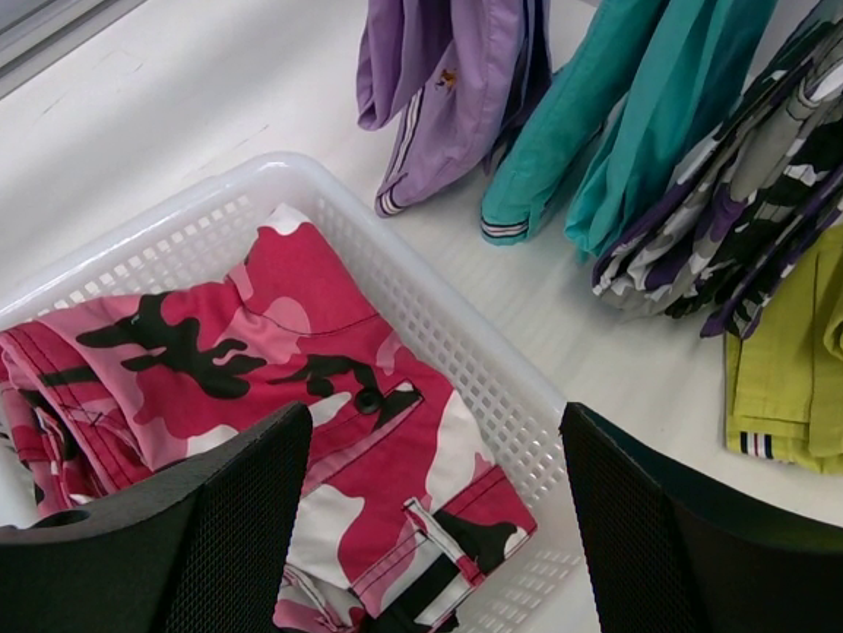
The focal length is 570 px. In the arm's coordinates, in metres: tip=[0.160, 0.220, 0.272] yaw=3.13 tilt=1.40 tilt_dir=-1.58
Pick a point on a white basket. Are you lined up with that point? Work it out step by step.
White basket: at (183, 243)
Going straight down, the gripper lands at: (441, 546)
Gap right in the picture: about -0.174 m
Gap up in the picture: about 0.190 m
Picture right, in the arm's axes = (cos(yaw), sin(yaw)) = (cos(3.13), sin(3.13)) = (-1.000, 0.012)
Picture up, in the arm's axes = (-sin(yaw), cos(yaw)) = (-0.012, -1.000)
Move = gap right * picture right + gap up * picture up = -0.174 * (-1.000, 0.012) + 0.190 * (-0.012, -1.000) = (0.172, -0.192) m
New position = tip + move = (0.160, 0.220) + (0.172, -0.192) = (0.332, 0.028) m
Length of the move = sqrt(0.172^2 + (-0.192)^2) = 0.258 m
Lined up (within 0.02 m)? 0.258 >= 0.02, so no
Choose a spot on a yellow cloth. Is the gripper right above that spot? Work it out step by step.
Yellow cloth: at (817, 377)
Going straight down, the gripper lands at: (441, 546)
Gap right in the picture: about 0.263 m
Gap up in the picture: about 0.114 m
Picture right, in the arm's axes = (cos(yaw), sin(yaw)) = (cos(3.13), sin(3.13)) = (-1.000, 0.012)
Picture up, in the arm's axes = (-sin(yaw), cos(yaw)) = (-0.012, -1.000)
Move = gap right * picture right + gap up * picture up = 0.263 * (-1.000, 0.012) + 0.114 * (-0.012, -1.000) = (-0.264, -0.111) m
New position = tip + move = (0.160, 0.220) + (-0.264, -0.111) = (-0.104, 0.109) m
Length of the move = sqrt((-0.264)^2 + (-0.111)^2) = 0.286 m
Lined up (within 0.02 m)? 0.286 >= 0.02, so no
